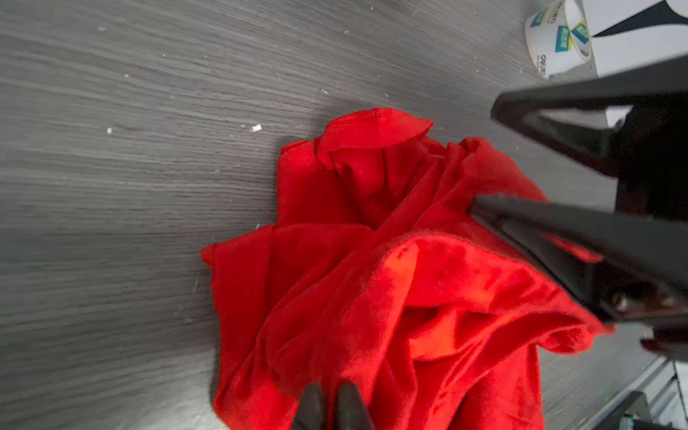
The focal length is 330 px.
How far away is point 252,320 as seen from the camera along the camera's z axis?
151 millimetres

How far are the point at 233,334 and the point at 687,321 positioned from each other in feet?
0.575

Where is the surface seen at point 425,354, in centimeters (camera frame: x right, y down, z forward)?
(3.2, 5.1, 12.9)

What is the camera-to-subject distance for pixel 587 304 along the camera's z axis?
0.470 ft

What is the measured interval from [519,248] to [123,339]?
174mm

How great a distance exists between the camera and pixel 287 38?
0.701 feet

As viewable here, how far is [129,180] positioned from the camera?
145 mm

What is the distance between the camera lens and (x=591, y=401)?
388 millimetres

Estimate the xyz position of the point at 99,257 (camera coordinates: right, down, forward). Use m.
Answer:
(-0.105, 0.017, 0.134)

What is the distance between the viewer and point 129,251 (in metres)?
0.141

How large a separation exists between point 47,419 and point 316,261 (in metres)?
0.121

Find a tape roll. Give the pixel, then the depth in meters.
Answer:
[559,38], 0.428 meters

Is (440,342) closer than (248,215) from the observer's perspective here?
Yes

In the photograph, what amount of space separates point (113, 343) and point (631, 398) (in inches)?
23.32

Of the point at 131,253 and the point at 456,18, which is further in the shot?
the point at 456,18

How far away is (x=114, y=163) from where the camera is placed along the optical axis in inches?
5.61

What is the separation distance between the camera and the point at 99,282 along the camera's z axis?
0.433ft

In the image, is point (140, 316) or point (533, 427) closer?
point (140, 316)
